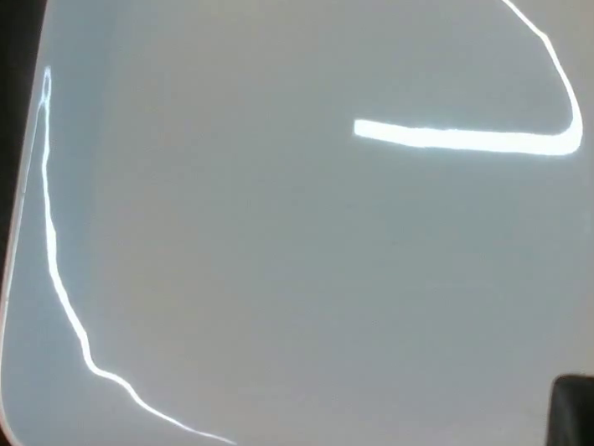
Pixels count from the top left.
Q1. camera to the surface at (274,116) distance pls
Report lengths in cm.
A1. 29.6 cm

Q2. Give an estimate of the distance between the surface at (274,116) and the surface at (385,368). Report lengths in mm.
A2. 105 mm

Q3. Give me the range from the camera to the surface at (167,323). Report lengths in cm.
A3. 29.3 cm

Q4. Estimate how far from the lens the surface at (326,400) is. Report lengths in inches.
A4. 11.2 in

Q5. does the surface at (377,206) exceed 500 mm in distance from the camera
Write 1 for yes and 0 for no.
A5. 0

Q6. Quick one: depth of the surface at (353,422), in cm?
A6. 28.2 cm

